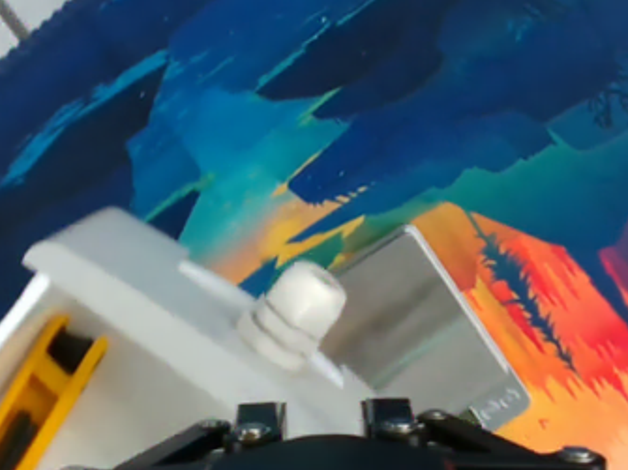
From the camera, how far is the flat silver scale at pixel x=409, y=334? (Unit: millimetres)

The depth is 432 mm.

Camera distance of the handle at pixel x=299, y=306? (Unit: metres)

0.282 m, roughly.

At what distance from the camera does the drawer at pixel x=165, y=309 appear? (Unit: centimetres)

The depth is 26.6 cm.

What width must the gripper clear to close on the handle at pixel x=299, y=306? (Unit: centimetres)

About 2.3 cm.

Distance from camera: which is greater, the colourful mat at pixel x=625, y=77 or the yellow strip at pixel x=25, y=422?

Farther: the colourful mat

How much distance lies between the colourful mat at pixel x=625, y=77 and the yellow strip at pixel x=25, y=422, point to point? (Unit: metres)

Best guess: 0.315 m.

